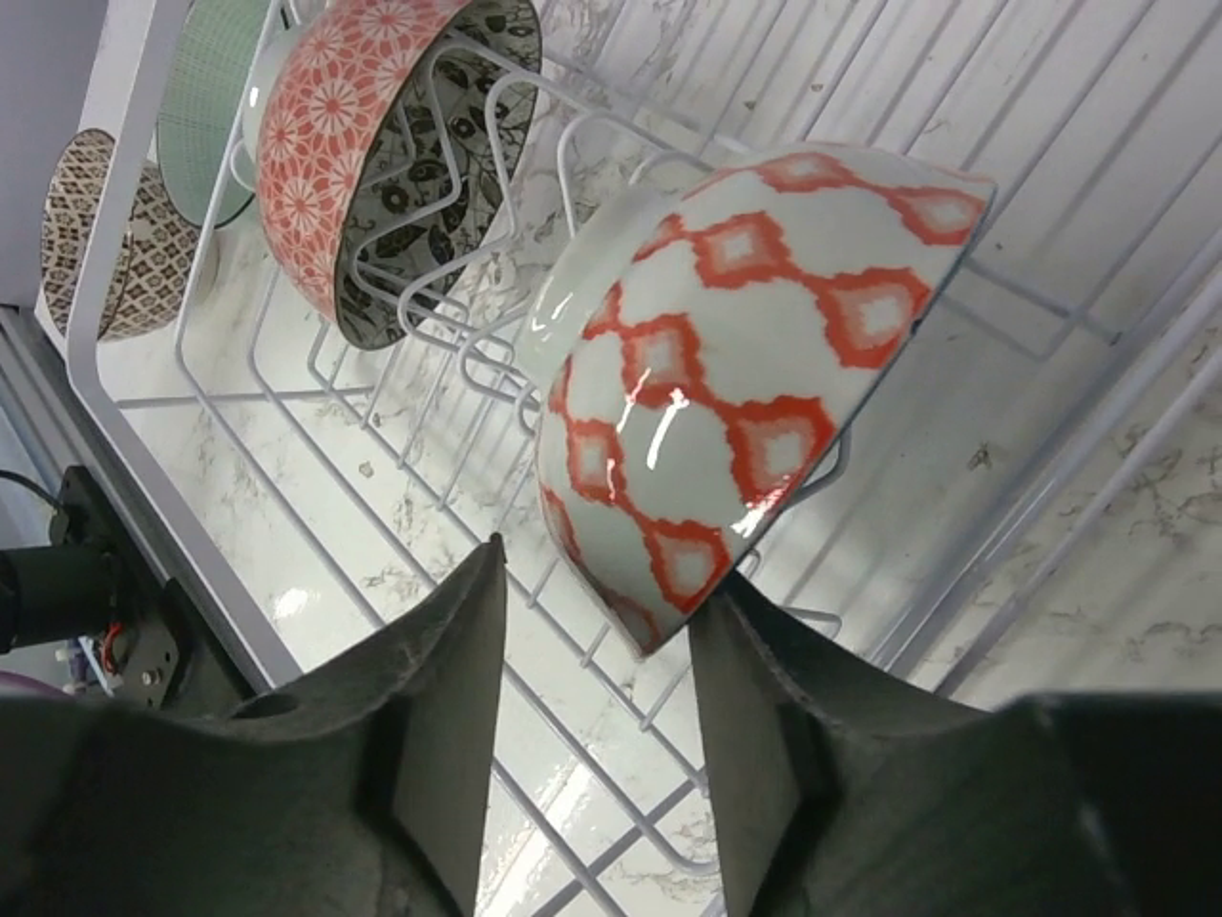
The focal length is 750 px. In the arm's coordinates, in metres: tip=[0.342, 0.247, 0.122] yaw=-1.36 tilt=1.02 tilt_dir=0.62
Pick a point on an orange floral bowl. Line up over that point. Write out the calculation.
Orange floral bowl: at (766, 304)
Spot straight below the gripper: (790, 532)
Offset right in the image ≈ 0.044 m, ignoring height (the point only appears left of the landing spot because of the viewpoint)
Offset up in the image ≈ 0.041 m
Image right, in the arm's axes = (cos(yaw), sin(yaw)) = (cos(-1.36), sin(-1.36)) = (0.209, -0.978)
Image up, in the arm's axes = (-sin(yaw), cos(yaw)) = (0.978, 0.209)
Move = offset right × image right + offset up × image up = 0.044 × (0.209, -0.978) + 0.041 × (0.978, 0.209) = (0.049, -0.034) m
New position = tip + move = (0.342, 0.247) + (0.049, -0.034) = (0.391, 0.213) m
Distance to move = √(0.049² + (-0.034)²) = 0.060 m
Already lined up (within 0.02 m)? 0.060 ≥ 0.02, so no
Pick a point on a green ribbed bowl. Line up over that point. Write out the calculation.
Green ribbed bowl: at (218, 39)
Spot straight below the gripper: (790, 532)
Offset right in the image ≈ -0.259 m
Offset up in the image ≈ 0.230 m
Image right, in the arm's axes = (cos(yaw), sin(yaw)) = (cos(-1.36), sin(-1.36)) = (0.209, -0.978)
Image up, in the arm's axes = (-sin(yaw), cos(yaw)) = (0.978, 0.209)
Move = offset right × image right + offset up × image up = -0.259 × (0.209, -0.978) + 0.230 × (0.978, 0.209) = (0.171, 0.301) m
New position = tip + move = (0.342, 0.247) + (0.171, 0.301) = (0.513, 0.548) m
Distance to move = √(0.171² + 0.301²) = 0.346 m
Already lined up (within 0.02 m)? 0.346 ≥ 0.02, so no
